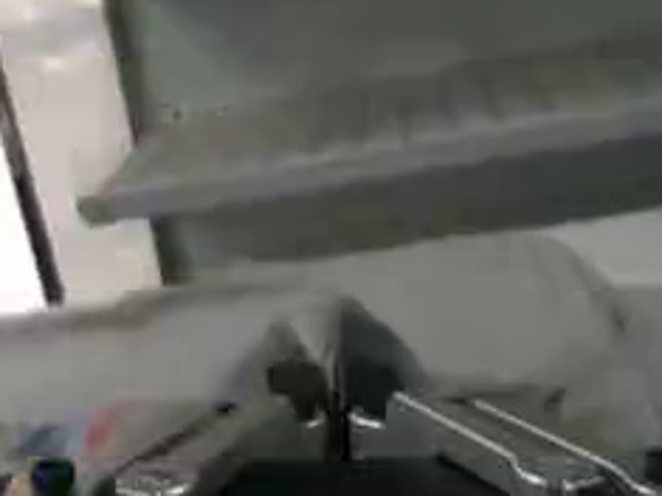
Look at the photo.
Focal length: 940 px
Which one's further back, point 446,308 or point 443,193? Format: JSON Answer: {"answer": "point 443,193"}
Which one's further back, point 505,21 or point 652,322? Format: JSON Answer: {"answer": "point 505,21"}
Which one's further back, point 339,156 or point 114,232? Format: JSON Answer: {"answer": "point 114,232"}
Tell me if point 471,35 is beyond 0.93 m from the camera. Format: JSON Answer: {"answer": true}
